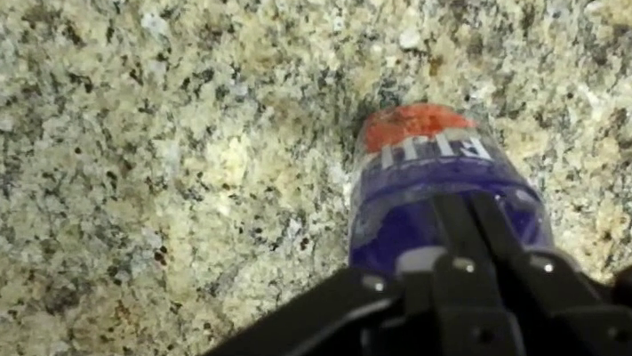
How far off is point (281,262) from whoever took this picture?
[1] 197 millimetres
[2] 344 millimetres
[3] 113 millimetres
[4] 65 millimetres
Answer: 2
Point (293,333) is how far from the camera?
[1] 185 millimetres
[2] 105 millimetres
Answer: 2
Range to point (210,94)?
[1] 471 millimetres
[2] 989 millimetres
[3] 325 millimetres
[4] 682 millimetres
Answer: 3
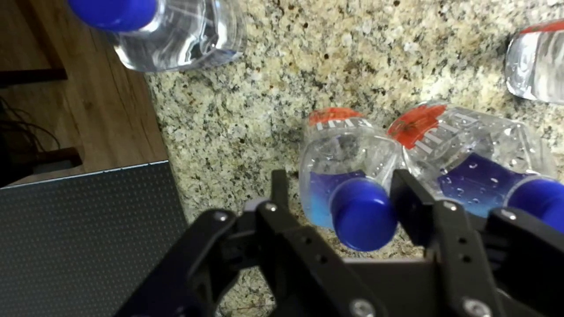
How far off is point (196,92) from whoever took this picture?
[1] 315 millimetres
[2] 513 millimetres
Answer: 1
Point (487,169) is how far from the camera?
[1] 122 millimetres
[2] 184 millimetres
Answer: 2
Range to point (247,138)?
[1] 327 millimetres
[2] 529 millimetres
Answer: 1
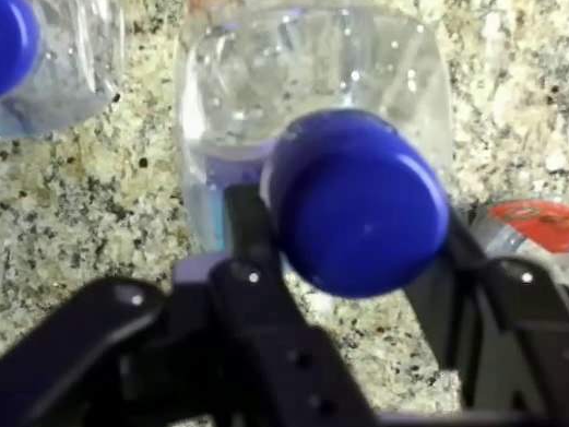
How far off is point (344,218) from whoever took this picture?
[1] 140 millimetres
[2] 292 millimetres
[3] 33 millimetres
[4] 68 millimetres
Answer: 1
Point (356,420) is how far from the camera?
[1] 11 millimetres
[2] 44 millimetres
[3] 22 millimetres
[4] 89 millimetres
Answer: 4
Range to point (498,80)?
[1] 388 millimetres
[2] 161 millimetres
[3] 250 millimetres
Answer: 1
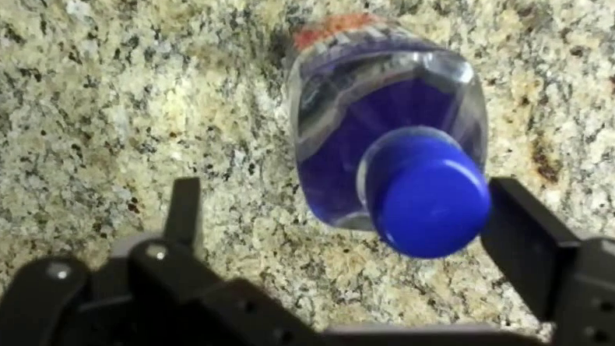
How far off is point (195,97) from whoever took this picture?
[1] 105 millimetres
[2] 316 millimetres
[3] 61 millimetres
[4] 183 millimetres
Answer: 2
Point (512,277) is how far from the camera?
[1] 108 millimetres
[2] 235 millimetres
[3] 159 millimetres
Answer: 3
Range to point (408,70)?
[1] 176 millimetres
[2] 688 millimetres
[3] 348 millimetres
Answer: 1
